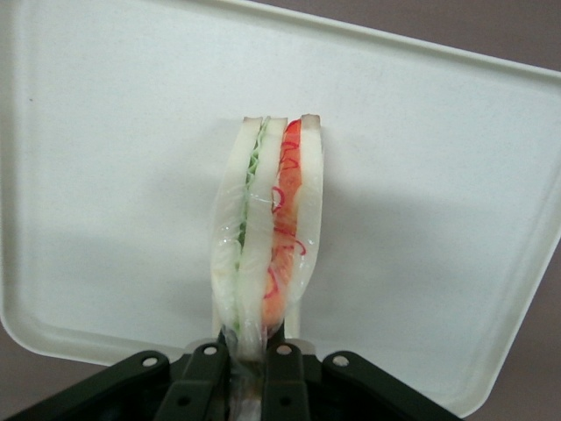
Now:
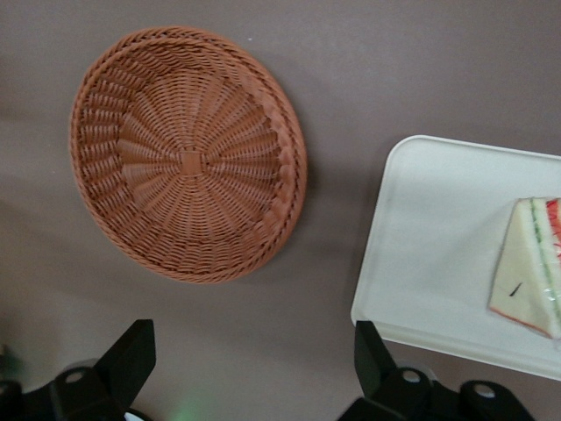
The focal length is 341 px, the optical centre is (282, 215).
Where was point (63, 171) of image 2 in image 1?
out of view
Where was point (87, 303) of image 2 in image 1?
out of view
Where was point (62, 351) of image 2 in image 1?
out of view
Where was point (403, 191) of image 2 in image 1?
[51, 87]
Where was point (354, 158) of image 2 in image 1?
out of view
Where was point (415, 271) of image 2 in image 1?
[102, 238]
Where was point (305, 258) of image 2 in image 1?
out of view
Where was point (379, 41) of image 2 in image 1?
out of view
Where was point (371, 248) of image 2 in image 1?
[19, 198]
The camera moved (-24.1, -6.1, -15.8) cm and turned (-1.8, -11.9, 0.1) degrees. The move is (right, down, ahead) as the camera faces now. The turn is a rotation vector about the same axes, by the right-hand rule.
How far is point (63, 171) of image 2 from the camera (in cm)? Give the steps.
Same point in image 1: out of view, so can't triangulate
Depth by eye ~ 48.6 cm
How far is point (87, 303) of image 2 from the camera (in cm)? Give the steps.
Same point in image 1: out of view, so can't triangulate
Depth by eye ~ 55.3 cm
